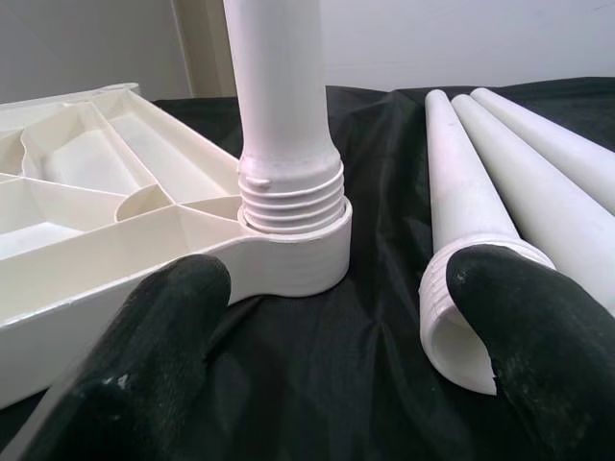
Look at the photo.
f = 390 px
Estimate how far from the lens the corner socket at 288,244 is. Tell me briefly.

Somewhere near 16.9 cm.

The point at 295,179 closer than 7.2 cm to the lens?

nope

From where this photo was taken, how far away is the point at 523,14? Tell me briefly.

Approximately 46.9 cm.

What's the depth of the point at 144,386 in this frame? Tell me briefly.

Estimated at 6.1 cm.

Please report the distance between the lens and the point at 392,210. Tell me briefly.

25.7 cm.

